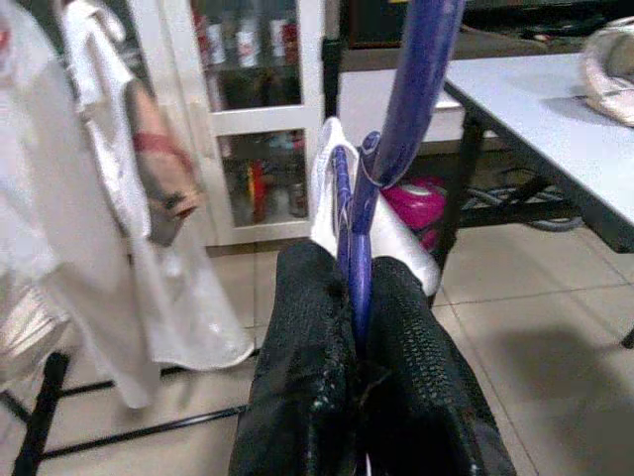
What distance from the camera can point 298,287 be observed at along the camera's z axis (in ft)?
0.241

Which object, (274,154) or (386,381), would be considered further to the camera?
(274,154)

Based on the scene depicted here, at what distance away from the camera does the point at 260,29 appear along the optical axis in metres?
0.936

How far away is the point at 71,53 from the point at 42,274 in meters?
0.241

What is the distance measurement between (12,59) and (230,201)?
70.1 cm

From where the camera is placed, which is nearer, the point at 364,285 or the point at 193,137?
the point at 364,285

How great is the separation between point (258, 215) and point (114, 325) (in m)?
0.626

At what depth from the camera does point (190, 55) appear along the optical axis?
90.3 centimetres

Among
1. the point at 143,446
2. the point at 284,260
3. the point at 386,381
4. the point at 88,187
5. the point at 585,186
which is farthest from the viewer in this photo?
the point at 143,446

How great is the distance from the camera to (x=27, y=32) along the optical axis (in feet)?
1.675

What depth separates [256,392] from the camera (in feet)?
0.199

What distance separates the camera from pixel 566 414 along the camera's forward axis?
0.853m

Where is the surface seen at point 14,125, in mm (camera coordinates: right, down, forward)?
(-322, -115, 423)

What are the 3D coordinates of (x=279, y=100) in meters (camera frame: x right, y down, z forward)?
(-0.093, -0.335, 1.009)

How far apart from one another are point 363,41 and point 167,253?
0.739m

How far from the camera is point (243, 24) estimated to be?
923mm

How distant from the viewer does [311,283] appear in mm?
73

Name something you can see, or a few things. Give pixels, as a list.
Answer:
- thin blue hanger (417,88)
